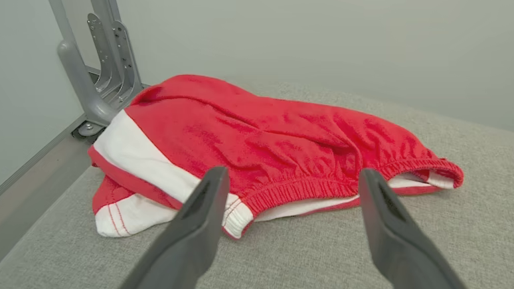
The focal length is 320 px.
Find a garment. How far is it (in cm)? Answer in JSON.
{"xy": [294, 147], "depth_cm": 25.0}
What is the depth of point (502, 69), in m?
0.560
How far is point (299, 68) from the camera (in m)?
0.680
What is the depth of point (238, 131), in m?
0.261
